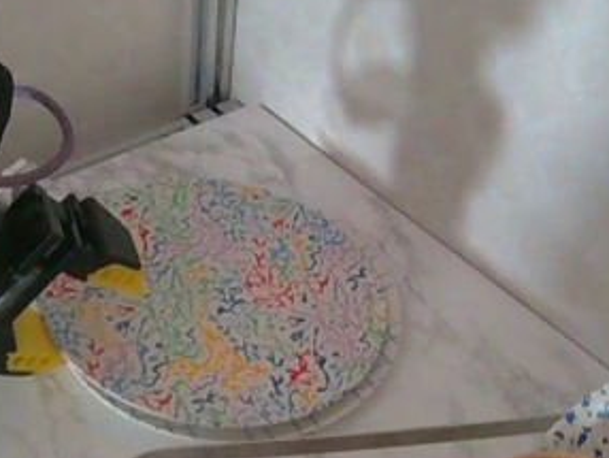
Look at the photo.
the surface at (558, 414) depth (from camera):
0.589 m.
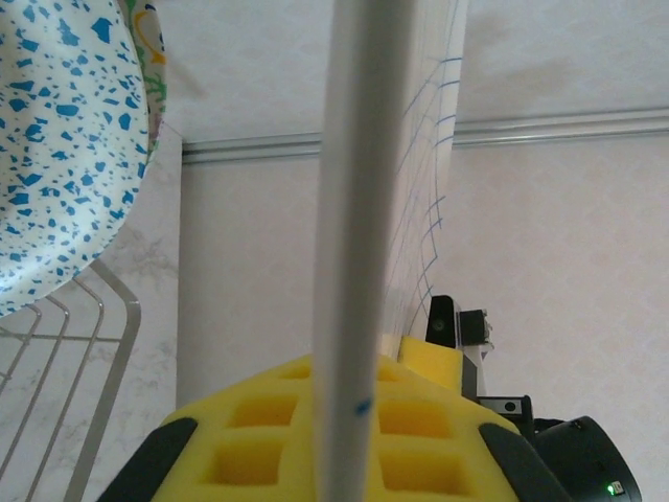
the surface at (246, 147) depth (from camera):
0.714 m.
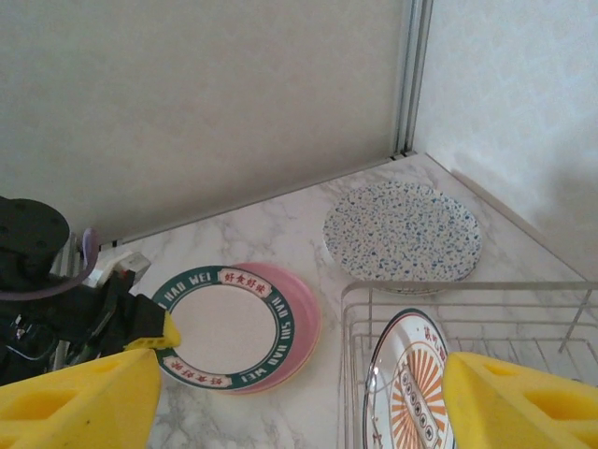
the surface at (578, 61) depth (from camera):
0.444 m.
